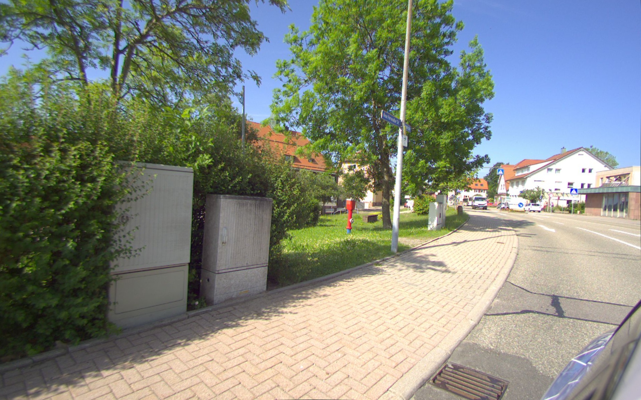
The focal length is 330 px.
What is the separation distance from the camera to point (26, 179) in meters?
2.42

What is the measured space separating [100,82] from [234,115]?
225cm

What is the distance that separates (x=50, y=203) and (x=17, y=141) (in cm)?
50

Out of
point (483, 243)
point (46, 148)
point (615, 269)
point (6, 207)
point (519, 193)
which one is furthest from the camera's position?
point (519, 193)

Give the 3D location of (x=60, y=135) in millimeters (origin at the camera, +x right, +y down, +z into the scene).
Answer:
(-2158, -493, 2794)

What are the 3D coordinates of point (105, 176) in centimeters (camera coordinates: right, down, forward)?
(-178, -16, 280)

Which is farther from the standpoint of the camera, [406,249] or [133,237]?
[406,249]

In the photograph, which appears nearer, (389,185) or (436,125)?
(436,125)

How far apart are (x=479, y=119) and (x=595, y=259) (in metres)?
8.33

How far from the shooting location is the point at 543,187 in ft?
206

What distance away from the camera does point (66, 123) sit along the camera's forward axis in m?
2.83

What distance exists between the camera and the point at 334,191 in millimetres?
59065

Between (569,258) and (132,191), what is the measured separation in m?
9.58

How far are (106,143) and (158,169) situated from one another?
1.56 ft

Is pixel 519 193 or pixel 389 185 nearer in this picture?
pixel 389 185

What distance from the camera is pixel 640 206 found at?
34432 millimetres

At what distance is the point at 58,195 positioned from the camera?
8.42 feet

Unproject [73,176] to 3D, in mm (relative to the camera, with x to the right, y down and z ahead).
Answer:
(-1963, -151, 2677)

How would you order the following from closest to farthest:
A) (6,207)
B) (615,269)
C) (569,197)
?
(6,207) < (615,269) < (569,197)

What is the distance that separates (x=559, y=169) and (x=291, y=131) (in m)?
73.0

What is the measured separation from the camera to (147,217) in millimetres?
3155

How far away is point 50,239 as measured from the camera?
2551 millimetres

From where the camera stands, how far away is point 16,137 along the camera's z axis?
253 centimetres
